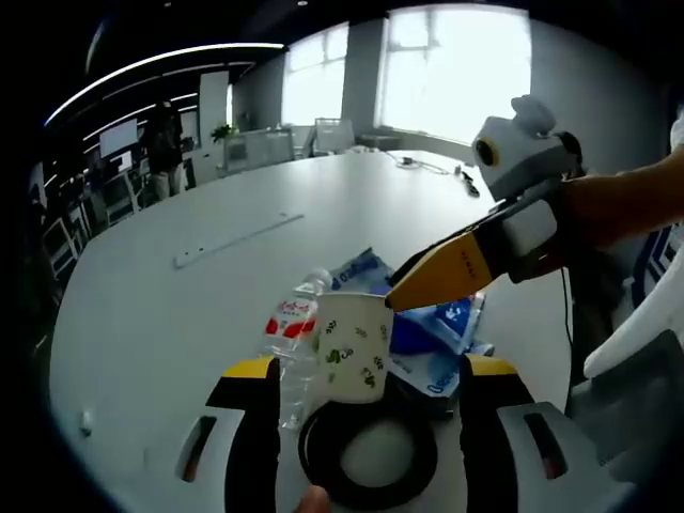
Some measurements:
Which one's nearer, pixel (285, 109) or the cup seen at (354, 347)?
Looks like the cup seen at (354, 347).
What's the camera depth reading for pixel (236, 342)? Measure in centimeters.
It's roughly 21.4 cm from the lens.
How far is the bottle seen at (292, 331) from where the picture was taken? Measure in centimeters.
I'd estimate 17.4 cm.
Which one's further back, pixel (244, 268) or pixel (379, 392)?
Pixel (244, 268).
The cup seen at (354, 347) to the bottle seen at (292, 331), how far? Measure in centimeters.
I'd say 5.7 cm.
